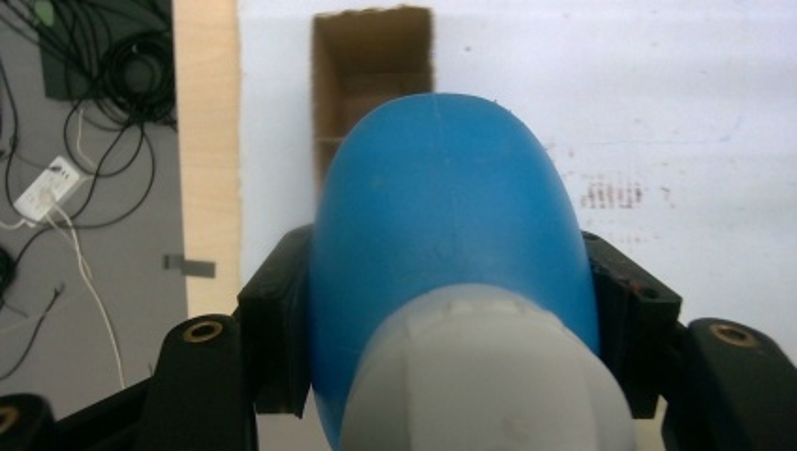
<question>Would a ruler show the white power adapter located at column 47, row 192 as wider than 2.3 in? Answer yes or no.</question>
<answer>Yes.</answer>
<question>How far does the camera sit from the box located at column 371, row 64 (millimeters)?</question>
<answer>About 459 mm from the camera.</answer>
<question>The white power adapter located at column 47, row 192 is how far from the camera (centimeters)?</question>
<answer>129.7 cm, roughly.</answer>
